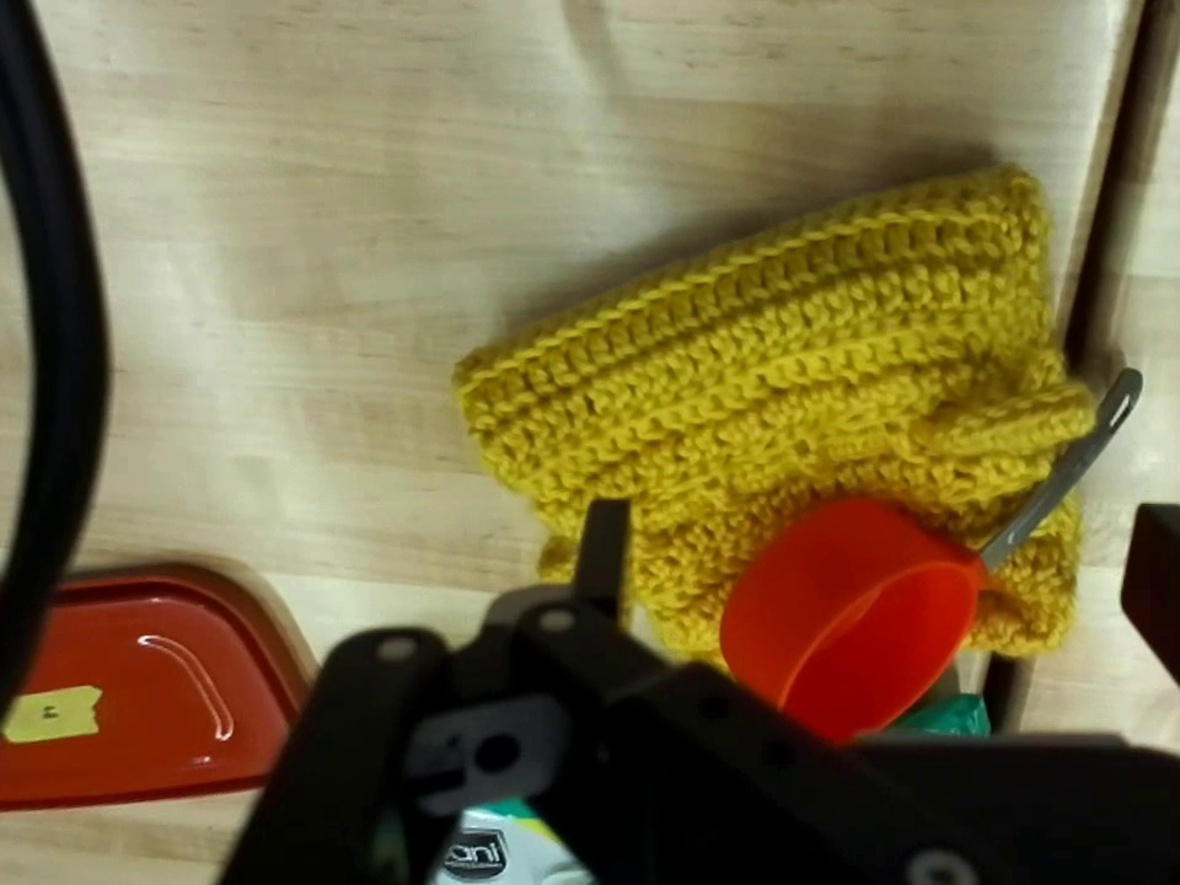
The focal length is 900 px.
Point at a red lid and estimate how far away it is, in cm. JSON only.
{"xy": [153, 714], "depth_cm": 37.9}
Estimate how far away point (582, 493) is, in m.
0.26
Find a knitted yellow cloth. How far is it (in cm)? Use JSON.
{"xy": [819, 366], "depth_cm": 24.2}
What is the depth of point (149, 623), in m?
0.35
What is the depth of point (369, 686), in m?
0.10
